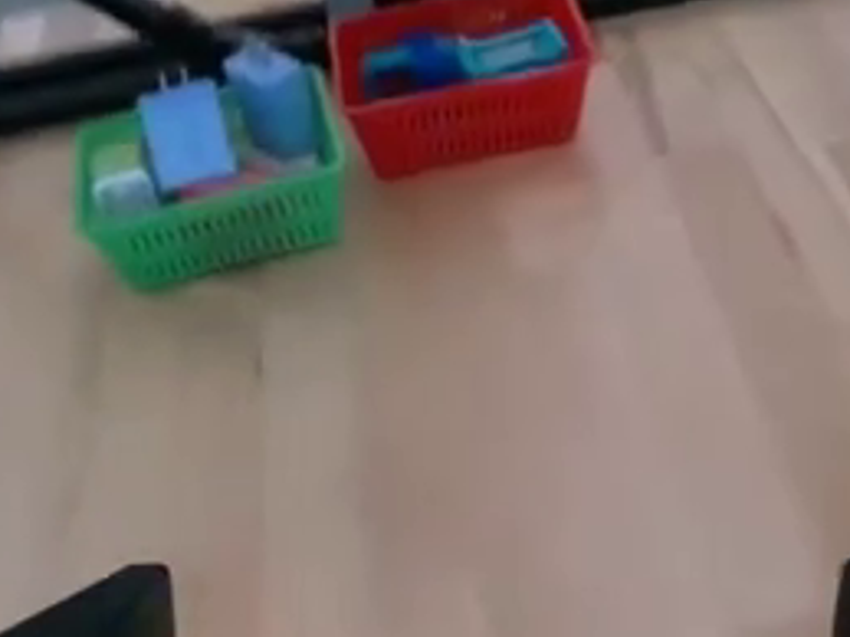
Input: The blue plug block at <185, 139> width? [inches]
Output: 1.8 in
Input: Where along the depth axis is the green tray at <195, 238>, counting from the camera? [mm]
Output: 598 mm
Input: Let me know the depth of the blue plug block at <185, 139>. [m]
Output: 0.597 m
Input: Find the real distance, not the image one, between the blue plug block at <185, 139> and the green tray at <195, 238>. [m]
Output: 0.055 m
